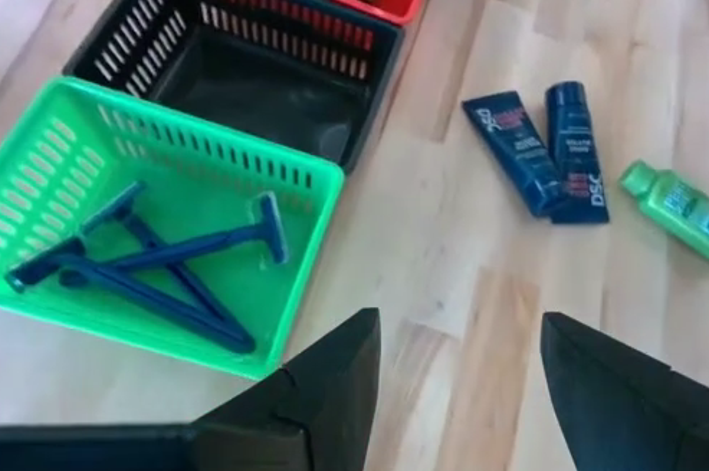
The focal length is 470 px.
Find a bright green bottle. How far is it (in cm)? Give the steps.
Location: (679, 207)
Edges: (672, 232), (699, 193)
Apparent size = √((699 - 672)² + (232 - 193)²) = 47 px
Actual size ≈ 3.5 cm
Depth = focal length · actual size / apparent size = 470 · 3.5 / 47 = 35.0 cm
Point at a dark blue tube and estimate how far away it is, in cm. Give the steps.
Location: (570, 135)
Edges: (574, 82), (580, 222)
Apparent size = √((580 - 574)² + (222 - 82)²) = 140 px
Actual size ≈ 10.3 cm
Depth = focal length · actual size / apparent size = 470 · 10.3 / 140 = 34.6 cm
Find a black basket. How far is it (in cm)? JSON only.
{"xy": [261, 58], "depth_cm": 32.2}
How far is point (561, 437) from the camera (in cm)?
28.1
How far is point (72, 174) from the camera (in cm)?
25.1
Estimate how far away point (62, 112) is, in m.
0.235
